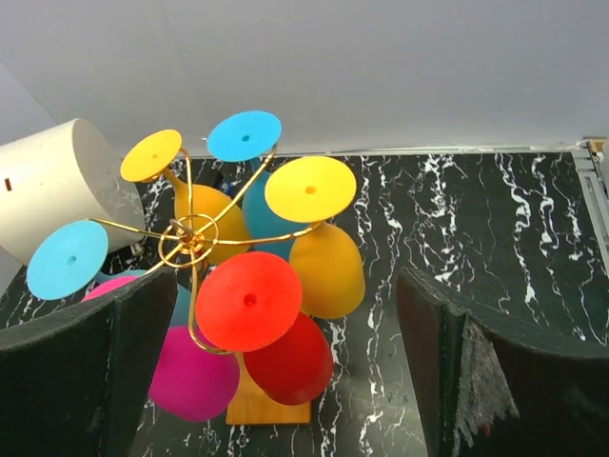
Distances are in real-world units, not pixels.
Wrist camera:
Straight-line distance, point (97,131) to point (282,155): 0.37 m.
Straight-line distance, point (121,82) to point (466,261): 0.77 m.
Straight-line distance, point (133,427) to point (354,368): 0.48 m.
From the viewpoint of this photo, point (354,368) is 0.55 m away.
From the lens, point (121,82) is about 0.78 m away.
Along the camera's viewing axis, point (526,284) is 0.57 m out.
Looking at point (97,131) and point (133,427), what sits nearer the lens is point (133,427).
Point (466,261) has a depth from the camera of 0.61 m.
